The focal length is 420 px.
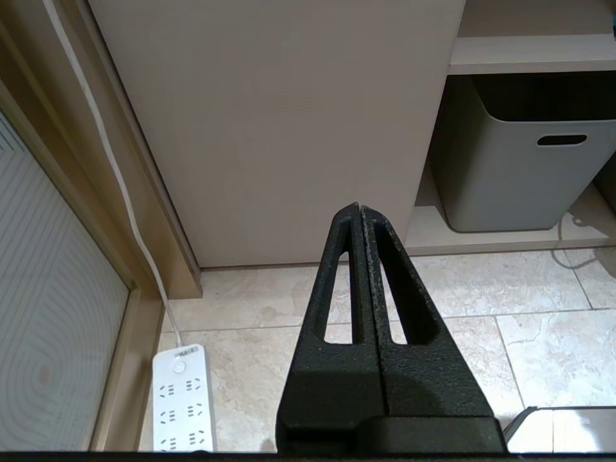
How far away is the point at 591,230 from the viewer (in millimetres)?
858

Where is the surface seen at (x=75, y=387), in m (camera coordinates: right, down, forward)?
(-0.294, 0.199, 0.532)

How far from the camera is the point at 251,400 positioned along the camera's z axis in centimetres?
70.7

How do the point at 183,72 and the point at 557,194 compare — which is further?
the point at 557,194

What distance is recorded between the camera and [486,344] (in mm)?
753

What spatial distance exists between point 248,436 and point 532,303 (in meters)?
0.585

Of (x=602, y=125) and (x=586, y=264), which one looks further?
(x=586, y=264)

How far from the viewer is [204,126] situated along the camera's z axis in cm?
56.0

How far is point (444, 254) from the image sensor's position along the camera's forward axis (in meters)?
0.870

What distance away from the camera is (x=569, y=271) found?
0.839 metres

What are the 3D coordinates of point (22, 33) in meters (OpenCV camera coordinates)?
(-0.266, -0.184, 0.397)

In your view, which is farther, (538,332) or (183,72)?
(538,332)

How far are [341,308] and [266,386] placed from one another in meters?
0.201

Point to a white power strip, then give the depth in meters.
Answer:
(181,398), 0.685 meters

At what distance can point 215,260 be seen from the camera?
815mm

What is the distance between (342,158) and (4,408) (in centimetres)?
49.5

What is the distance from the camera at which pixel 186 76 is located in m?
0.499

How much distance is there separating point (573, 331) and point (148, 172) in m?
0.790
